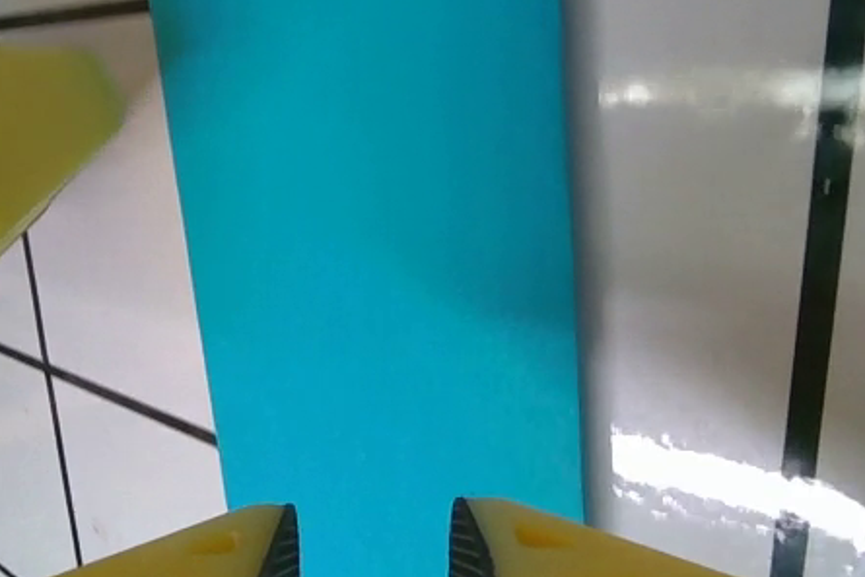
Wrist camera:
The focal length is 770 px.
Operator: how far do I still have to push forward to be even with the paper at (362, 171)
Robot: 6.1 cm.
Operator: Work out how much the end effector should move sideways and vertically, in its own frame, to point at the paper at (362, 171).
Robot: Left by 0.2 cm, up by 2.5 cm.
